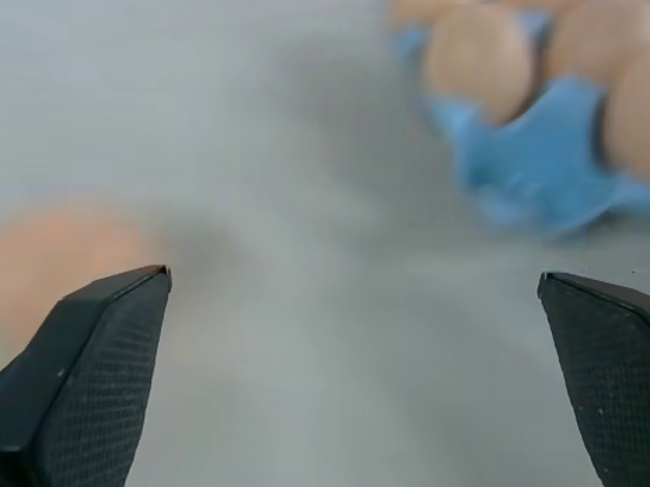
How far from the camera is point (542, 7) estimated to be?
0.722 ft

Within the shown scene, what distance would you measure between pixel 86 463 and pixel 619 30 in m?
0.204

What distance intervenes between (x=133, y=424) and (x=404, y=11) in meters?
0.189

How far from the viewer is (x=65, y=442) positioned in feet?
0.198

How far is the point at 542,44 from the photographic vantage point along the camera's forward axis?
0.207m

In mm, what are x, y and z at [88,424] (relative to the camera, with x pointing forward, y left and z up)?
(66, 29, -22)

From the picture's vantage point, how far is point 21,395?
0.196 feet

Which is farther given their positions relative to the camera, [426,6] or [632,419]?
[426,6]

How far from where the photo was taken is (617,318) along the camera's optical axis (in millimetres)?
78

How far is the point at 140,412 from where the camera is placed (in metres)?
0.086

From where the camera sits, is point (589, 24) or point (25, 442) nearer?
point (25, 442)

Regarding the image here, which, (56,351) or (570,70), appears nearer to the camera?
(56,351)

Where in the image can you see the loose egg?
(46,266)

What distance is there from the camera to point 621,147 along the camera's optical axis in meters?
0.171

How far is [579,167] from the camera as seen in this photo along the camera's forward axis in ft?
0.577

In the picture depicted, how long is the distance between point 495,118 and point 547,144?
0.019 metres

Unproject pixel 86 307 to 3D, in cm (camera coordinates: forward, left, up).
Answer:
(7.3, 3.2, -0.9)

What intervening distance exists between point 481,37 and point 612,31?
0.150ft
